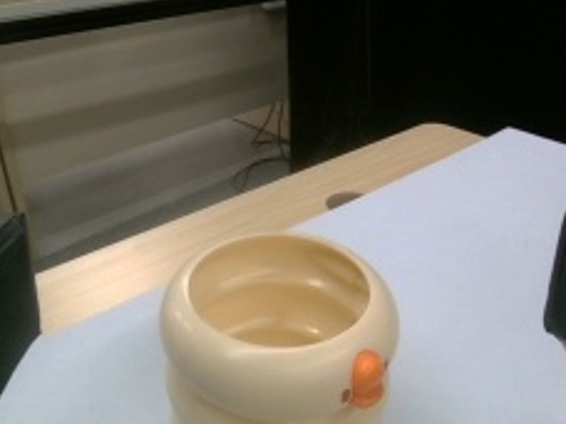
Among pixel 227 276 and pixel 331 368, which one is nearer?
pixel 331 368

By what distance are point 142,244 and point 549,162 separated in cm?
41.7

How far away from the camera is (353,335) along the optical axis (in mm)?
207

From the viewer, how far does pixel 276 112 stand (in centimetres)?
217.3

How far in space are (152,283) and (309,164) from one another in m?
1.230

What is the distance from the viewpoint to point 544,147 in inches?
23.83

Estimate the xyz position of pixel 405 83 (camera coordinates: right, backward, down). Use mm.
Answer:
(338, -1521, -361)

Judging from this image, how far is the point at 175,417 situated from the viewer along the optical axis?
253mm

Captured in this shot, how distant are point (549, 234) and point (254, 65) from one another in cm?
151.7

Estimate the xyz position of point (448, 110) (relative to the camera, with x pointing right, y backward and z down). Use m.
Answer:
(0.432, -1.456, -0.270)

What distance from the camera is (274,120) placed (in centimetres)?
219.4

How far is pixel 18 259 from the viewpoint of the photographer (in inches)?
3.23

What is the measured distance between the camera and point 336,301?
0.872 feet

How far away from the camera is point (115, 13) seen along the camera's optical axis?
3.285 ft

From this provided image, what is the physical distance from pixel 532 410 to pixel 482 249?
0.154 meters

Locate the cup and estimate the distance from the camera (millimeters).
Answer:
(279, 375), 197 millimeters

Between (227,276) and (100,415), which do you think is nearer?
(227,276)
